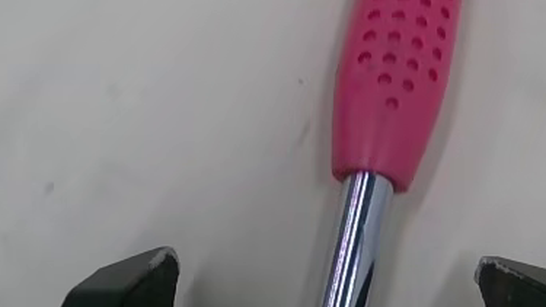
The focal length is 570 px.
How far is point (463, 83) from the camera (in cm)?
12.1
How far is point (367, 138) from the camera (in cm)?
10.5
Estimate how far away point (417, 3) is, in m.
0.114
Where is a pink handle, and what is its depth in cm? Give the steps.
Position in the image: (395, 66)
Edge pixels: (354, 14), (454, 39)
Span in the image = √((454 − 354)² + (39 − 14)²) = 103 px
Actual span ≈ 2.1 cm
Depth = focal length × actual span / span in the image = 570 × 2.1 / 103 = 11.6 cm
